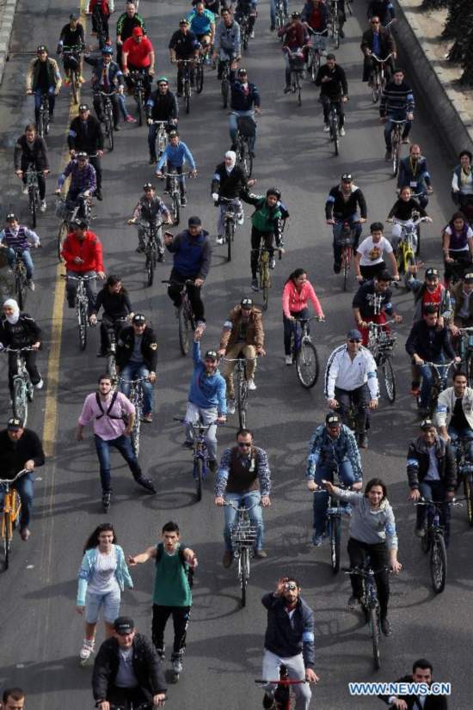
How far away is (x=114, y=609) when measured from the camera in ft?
60.8

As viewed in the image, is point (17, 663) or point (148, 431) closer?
point (17, 663)

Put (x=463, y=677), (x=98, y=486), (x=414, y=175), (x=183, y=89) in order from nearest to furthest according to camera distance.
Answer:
(x=463, y=677), (x=98, y=486), (x=414, y=175), (x=183, y=89)

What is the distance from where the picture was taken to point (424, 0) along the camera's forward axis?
3850 cm

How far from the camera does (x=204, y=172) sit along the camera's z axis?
31484 millimetres

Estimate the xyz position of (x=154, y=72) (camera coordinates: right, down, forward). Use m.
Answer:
(-1.64, -5.64, 36.28)

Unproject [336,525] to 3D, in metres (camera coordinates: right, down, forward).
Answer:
(1.10, 1.88, 19.97)

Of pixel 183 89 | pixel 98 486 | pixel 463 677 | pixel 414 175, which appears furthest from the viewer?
pixel 183 89

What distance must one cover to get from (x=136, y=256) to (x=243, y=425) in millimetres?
5897

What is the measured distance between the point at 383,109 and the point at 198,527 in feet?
45.8

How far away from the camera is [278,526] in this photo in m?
21.3

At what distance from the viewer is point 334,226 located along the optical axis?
2695cm

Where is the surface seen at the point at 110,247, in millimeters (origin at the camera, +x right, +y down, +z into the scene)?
(-1997, -1711, 28781)

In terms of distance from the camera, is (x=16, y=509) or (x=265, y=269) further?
(x=265, y=269)

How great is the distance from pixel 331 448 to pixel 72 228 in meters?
9.35

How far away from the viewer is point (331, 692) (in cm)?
1819

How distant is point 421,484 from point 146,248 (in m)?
8.45

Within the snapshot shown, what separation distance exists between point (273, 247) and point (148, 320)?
6.96 feet

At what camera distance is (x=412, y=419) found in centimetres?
2358

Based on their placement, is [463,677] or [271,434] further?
[271,434]

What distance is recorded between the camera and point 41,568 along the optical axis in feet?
67.6

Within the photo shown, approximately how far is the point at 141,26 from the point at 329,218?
1021cm

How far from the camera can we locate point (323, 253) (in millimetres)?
28359
